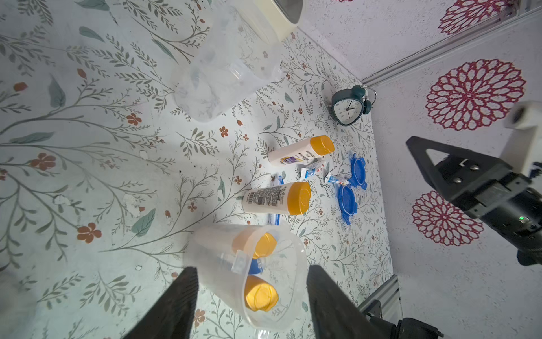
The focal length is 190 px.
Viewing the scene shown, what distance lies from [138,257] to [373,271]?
619 mm

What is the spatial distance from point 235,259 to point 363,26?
723 millimetres

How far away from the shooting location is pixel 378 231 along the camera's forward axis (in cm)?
61.7

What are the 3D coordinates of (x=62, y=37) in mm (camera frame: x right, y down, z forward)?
(-205, -129, 199)

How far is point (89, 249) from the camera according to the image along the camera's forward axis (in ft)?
0.623

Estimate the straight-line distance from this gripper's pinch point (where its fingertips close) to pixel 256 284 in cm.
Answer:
8.5

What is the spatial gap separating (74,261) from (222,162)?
18.9 cm

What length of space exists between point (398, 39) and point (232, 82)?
0.744 meters

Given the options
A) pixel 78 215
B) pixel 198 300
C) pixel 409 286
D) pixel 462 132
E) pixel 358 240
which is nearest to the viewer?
pixel 78 215

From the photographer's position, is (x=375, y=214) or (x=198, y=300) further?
(x=375, y=214)

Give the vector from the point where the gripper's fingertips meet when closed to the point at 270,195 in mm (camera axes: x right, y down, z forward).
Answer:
(17, -15, 169)

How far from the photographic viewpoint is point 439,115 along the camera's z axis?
66.0 centimetres

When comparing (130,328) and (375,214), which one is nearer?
(130,328)

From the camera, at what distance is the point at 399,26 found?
58.5 centimetres

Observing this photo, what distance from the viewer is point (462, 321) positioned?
1.947ft

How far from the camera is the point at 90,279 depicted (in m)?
0.187

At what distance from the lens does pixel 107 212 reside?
20.3 centimetres

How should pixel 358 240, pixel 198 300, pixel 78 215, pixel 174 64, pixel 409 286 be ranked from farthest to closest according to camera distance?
pixel 409 286 → pixel 358 240 → pixel 174 64 → pixel 198 300 → pixel 78 215

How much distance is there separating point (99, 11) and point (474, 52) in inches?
37.91

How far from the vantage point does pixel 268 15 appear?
33.9 centimetres

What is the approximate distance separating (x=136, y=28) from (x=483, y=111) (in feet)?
3.002

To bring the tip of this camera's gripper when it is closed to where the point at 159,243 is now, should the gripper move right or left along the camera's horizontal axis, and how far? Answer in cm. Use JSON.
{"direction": "left", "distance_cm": 11.9}

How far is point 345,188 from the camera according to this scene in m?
0.529

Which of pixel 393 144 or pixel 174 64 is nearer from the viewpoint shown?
pixel 174 64

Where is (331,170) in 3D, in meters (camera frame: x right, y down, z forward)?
(0.194, 0.006, 0.498)

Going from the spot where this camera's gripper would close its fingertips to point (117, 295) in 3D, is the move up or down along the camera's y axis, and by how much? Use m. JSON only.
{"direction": "down", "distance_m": 0.074}

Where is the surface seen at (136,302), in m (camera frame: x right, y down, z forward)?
(-0.132, 0.137, 0.207)
